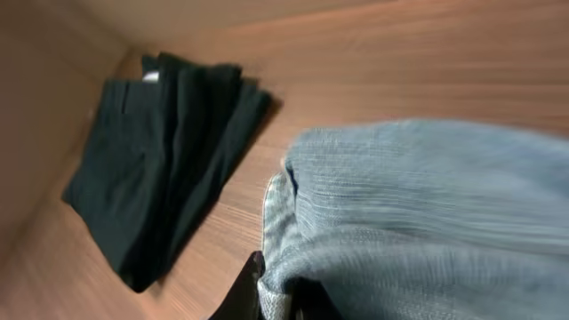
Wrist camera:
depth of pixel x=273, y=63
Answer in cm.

34.0 cm, roughly.

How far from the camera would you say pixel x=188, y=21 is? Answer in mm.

Its depth is about 474 mm.

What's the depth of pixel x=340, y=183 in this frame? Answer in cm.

20.8 cm, roughly.

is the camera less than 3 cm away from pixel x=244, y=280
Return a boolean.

False

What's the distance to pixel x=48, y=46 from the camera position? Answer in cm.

Looks like 56.2 cm.

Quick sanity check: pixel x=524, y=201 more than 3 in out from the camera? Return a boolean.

True

